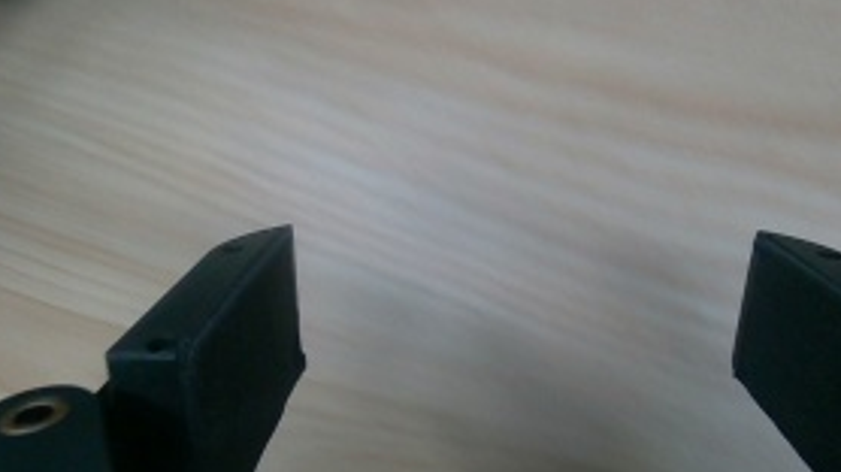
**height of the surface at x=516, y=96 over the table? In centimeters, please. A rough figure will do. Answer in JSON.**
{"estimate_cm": 0}

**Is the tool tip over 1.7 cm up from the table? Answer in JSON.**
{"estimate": true}

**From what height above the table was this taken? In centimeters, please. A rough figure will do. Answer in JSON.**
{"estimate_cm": 14}

